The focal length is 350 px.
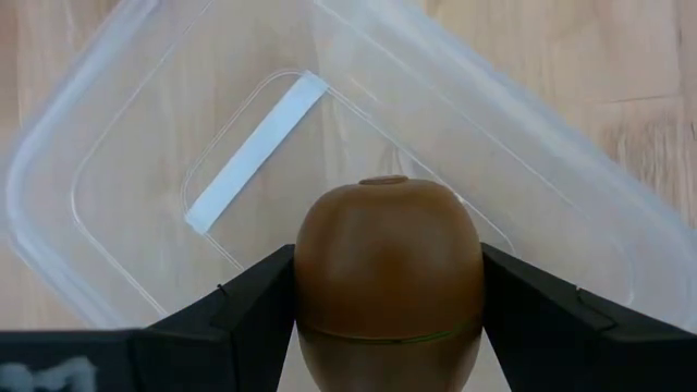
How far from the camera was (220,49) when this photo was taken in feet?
0.500

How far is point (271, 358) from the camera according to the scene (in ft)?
0.258

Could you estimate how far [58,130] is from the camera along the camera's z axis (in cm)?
15.8

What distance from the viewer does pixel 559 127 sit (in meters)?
0.139

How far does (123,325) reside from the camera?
15.1 cm

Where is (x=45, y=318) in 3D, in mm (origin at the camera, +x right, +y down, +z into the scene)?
(-134, 53, 154)

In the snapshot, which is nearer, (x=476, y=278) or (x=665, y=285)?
(x=476, y=278)

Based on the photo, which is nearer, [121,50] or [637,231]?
[637,231]

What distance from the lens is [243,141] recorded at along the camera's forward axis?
0.149 metres

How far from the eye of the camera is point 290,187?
14.7 cm

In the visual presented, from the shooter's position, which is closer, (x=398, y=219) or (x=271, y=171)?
(x=398, y=219)

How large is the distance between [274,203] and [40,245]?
0.109m

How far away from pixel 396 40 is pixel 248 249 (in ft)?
0.350

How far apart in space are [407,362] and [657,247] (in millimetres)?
120

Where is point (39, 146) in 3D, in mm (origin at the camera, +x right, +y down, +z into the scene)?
(-140, -23, 158)

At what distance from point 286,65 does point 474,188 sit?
9.3 centimetres

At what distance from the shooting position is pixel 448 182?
142 mm

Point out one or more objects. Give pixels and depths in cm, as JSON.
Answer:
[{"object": "tupperware", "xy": [131, 120], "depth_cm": 15.5}]
